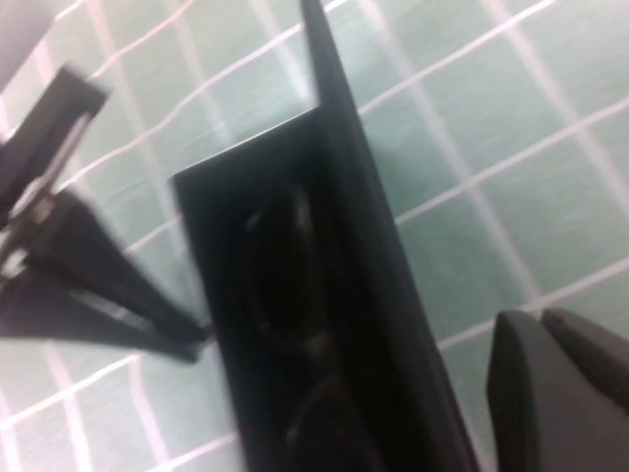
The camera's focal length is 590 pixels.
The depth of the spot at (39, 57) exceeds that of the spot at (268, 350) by six inches.
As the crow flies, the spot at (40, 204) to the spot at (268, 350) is four inches.
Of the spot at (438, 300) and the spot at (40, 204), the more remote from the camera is the spot at (438, 300).
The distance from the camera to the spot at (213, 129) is twelve inches.
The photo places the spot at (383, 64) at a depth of eleven inches.
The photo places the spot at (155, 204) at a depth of twelve inches.
